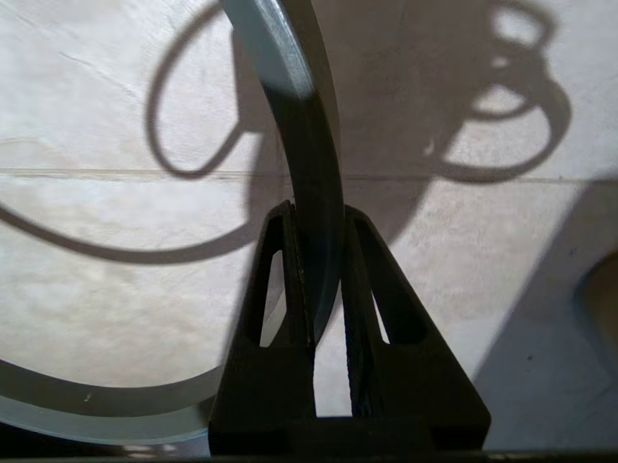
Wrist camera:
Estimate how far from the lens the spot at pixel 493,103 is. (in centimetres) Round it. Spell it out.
twenty-two centimetres
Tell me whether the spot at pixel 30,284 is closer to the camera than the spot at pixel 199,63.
no
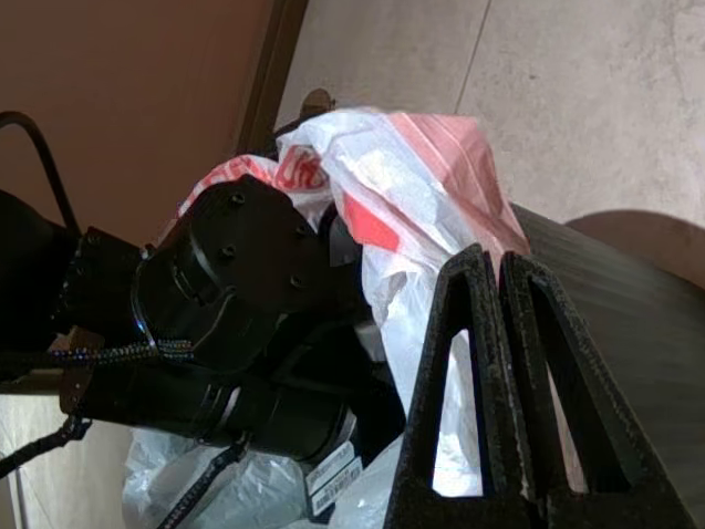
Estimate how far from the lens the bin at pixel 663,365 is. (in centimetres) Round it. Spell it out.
thirty-one centimetres
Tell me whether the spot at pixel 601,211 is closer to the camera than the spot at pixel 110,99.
yes
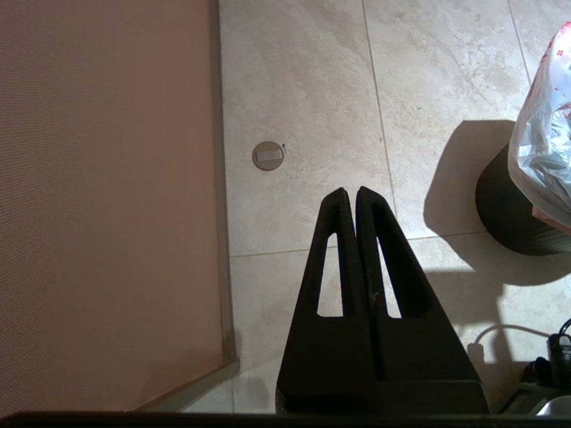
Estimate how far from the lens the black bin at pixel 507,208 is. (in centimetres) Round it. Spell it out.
fifty-seven centimetres
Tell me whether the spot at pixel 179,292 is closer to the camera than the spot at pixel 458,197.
yes
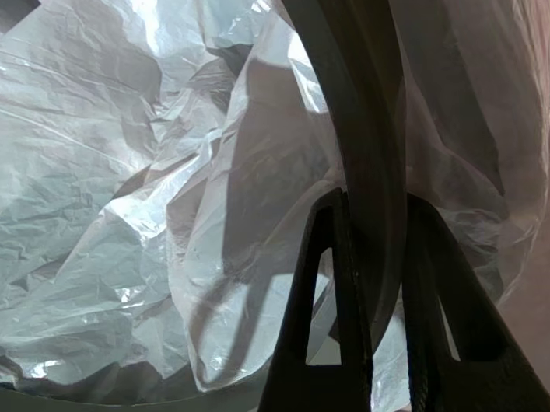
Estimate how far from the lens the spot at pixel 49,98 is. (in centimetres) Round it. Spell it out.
twenty-one centimetres
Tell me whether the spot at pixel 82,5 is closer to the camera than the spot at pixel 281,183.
no
